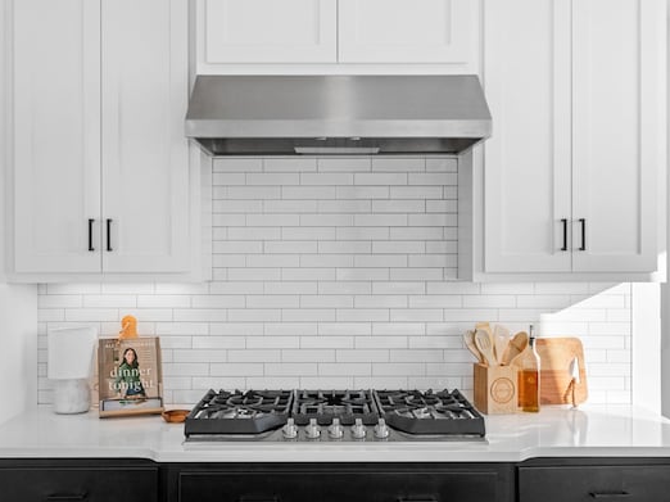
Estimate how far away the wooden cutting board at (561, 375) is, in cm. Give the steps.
Endpoints: (561, 337), (561, 405)
True size ≈ 25.6 cm
Size in pixels = 405 - 337 = 68 px
Focal length ≈ 750 px
Distance from the camera = focal length * true size / size in pixels = 750 * 25.6 / 68 = 282.4 cm
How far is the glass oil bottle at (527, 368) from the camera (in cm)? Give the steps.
Endpoints: (531, 324), (531, 412)
True size ≈ 31.5 cm
Size in pixels = 412 - 324 = 88 px
Distance from the camera = focal length * true size / size in pixels = 750 * 31.5 / 88 = 268.5 cm
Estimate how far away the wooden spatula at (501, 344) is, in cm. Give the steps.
Endpoints: (498, 324), (502, 364)
True size ≈ 15.2 cm
Size in pixels = sqrt((502 - 498)^2 + (364 - 324)^2) = 40 px
Distance from the camera = focal length * true size / size in pixels = 750 * 15.2 / 40 = 285.0 cm
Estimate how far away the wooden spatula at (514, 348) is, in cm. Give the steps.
Endpoints: (503, 360), (528, 336)
True size ≈ 12.6 cm
Size in pixels = sqrt((528 - 503)^2 + (360 - 336)^2) = 35 px
Distance from the camera = focal length * true size / size in pixels = 750 * 12.6 / 35 = 270.0 cm
